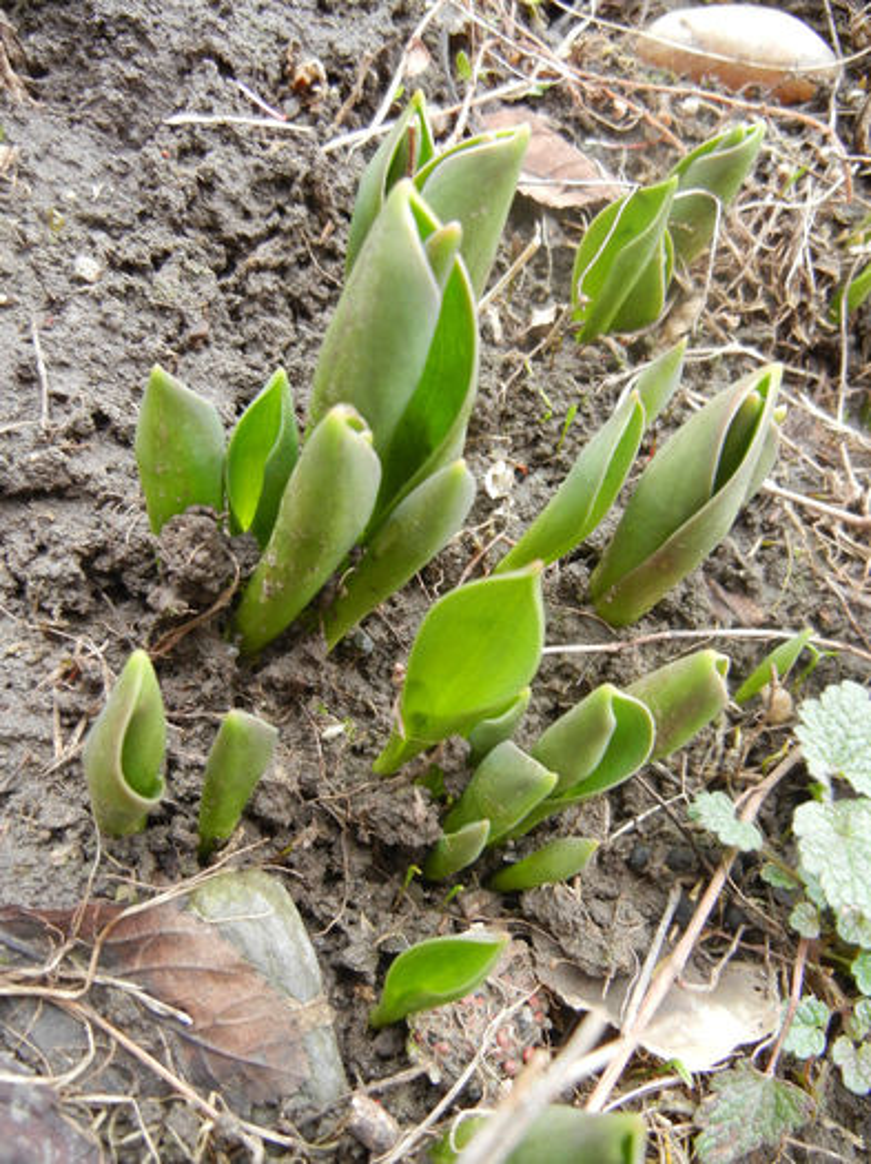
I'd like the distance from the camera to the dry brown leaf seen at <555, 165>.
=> Approx. 45cm
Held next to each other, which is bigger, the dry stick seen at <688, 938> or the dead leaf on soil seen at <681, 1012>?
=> The dry stick
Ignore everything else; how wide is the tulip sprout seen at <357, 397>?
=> Approx. 7cm
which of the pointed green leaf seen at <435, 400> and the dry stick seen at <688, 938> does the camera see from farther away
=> The dry stick
